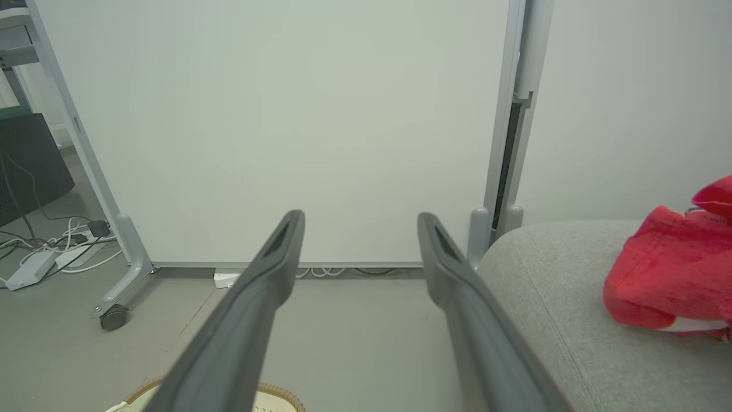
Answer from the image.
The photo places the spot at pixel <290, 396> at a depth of 404 millimetres.
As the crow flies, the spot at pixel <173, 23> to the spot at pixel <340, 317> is 739 millimetres.
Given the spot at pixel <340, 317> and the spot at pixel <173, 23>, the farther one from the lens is the spot at pixel <340, 317>.
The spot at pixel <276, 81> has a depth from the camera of 584 millimetres.
